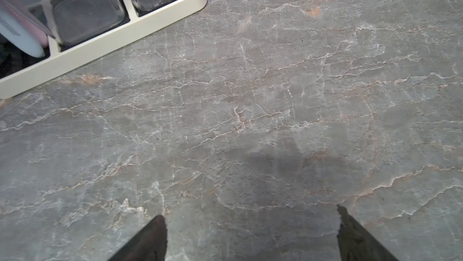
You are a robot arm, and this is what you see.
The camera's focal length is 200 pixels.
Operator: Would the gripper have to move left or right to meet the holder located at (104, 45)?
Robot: Left
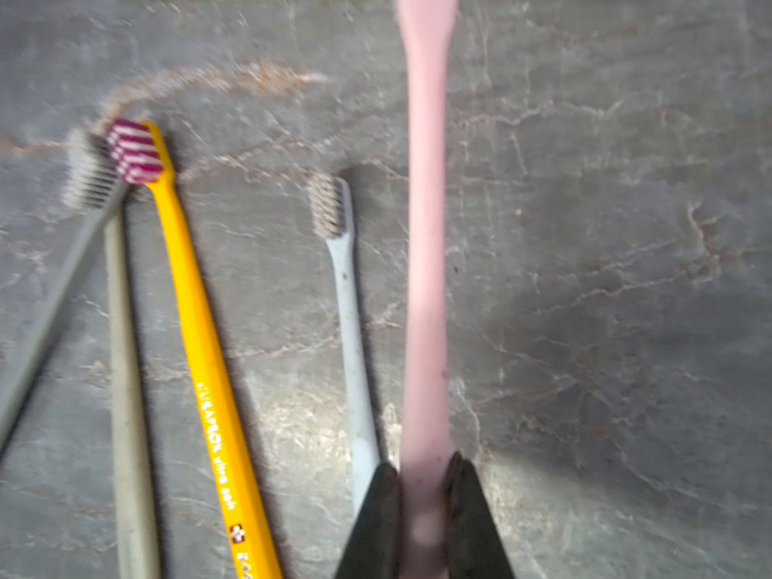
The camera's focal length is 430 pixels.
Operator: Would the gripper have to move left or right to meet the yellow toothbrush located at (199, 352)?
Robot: Left
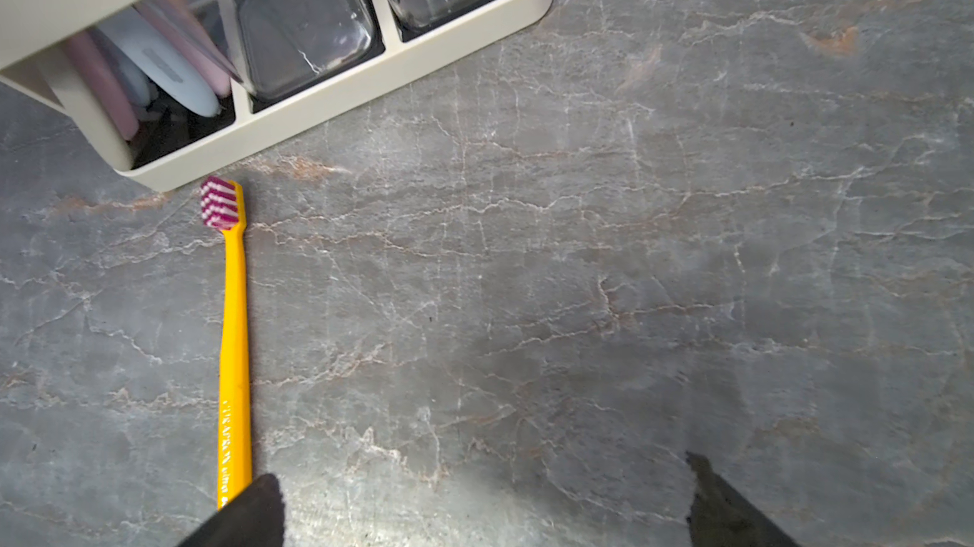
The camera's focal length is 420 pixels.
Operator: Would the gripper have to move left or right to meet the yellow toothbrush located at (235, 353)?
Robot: Left
